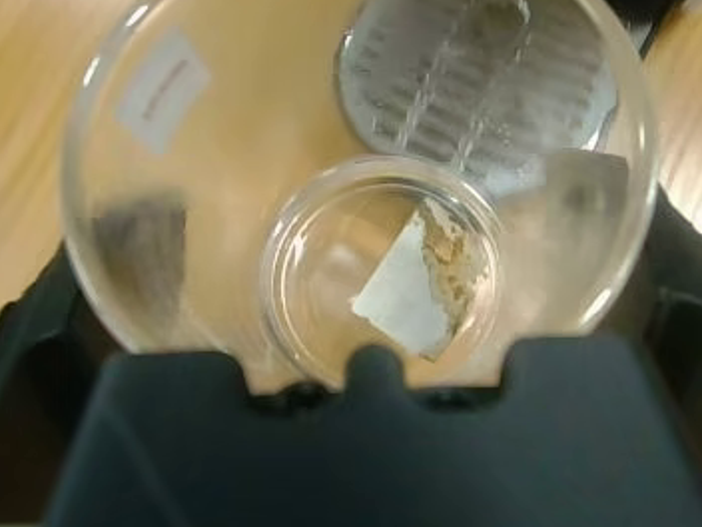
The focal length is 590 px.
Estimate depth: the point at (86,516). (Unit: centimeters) 4.9
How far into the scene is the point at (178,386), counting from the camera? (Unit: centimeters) 5.7
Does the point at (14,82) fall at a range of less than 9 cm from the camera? no
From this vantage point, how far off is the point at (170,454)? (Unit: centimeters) 5.2
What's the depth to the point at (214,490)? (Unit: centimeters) 4.9
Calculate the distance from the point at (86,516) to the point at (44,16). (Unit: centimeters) 23.5
